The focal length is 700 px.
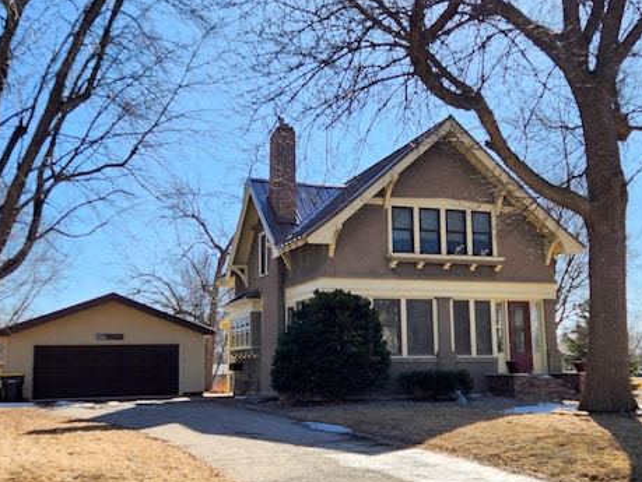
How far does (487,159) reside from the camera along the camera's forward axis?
20.8 metres

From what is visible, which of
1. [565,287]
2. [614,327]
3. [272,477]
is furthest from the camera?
[565,287]

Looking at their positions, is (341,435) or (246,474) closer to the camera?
(246,474)

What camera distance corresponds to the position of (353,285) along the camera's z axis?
19.6m

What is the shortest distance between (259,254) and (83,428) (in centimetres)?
1230

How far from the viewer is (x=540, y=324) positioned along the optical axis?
21695 mm

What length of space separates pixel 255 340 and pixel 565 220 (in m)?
13.4

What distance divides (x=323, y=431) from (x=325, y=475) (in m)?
4.58

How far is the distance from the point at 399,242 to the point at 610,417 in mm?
9230

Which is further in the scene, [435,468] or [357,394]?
[357,394]

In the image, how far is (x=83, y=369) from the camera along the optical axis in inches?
967

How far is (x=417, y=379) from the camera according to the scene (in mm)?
18099

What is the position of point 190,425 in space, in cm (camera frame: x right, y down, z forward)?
(-259, 368, 1378)

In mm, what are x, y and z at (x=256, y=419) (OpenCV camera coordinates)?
(-1366, 3804, 14711)

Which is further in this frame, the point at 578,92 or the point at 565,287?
the point at 565,287

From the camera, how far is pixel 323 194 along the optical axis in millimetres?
24499

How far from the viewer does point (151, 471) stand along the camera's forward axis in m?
8.01

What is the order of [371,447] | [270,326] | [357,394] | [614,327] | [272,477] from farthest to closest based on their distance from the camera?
1. [270,326]
2. [357,394]
3. [614,327]
4. [371,447]
5. [272,477]

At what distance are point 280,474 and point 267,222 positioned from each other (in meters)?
14.8

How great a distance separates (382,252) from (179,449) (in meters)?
10.8

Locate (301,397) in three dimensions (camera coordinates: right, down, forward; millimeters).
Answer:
(-504, 4043, 17880)

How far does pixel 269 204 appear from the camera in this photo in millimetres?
23853

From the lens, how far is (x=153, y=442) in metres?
11.1
